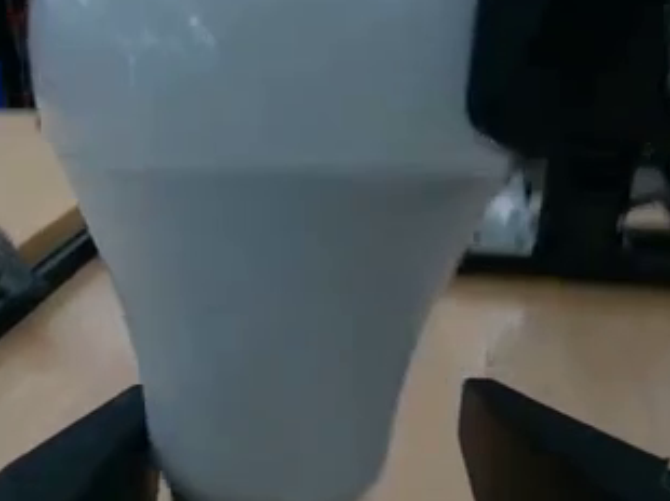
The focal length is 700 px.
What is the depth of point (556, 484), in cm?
8.2
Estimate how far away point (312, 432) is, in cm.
8.7
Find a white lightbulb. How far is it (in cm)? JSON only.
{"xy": [260, 225], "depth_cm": 7.1}
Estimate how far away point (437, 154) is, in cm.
6.8
